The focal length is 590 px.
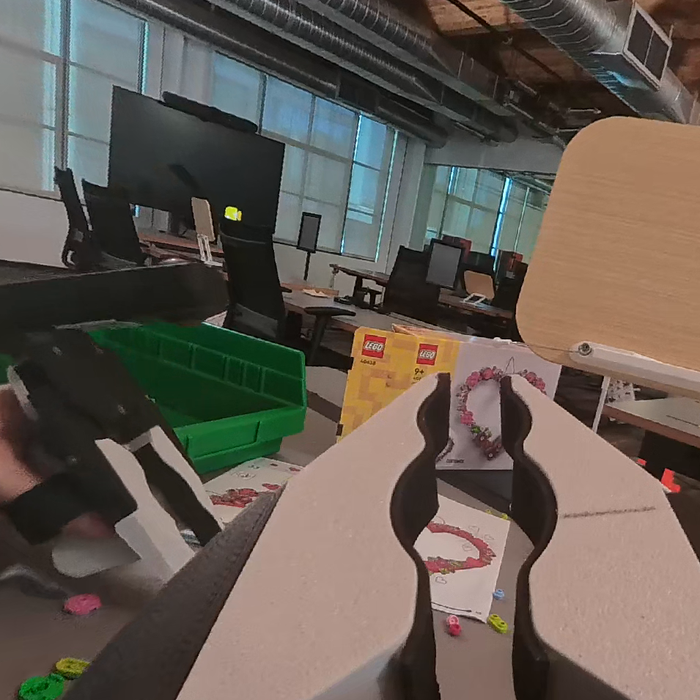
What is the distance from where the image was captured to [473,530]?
47.2cm

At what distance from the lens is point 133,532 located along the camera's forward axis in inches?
12.45

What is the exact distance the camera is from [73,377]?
336mm

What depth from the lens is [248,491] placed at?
0.502m

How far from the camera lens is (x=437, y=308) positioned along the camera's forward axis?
16.254 ft

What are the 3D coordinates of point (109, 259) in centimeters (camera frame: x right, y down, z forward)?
(-132.1, -45.5, 398.7)

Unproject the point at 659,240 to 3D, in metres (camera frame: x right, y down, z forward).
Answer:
(0.278, -0.094, 0.496)

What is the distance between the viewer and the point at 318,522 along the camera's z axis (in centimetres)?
9.0

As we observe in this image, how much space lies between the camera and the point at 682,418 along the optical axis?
173.0cm

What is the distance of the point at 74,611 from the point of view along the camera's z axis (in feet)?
1.076

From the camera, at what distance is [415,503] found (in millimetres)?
99
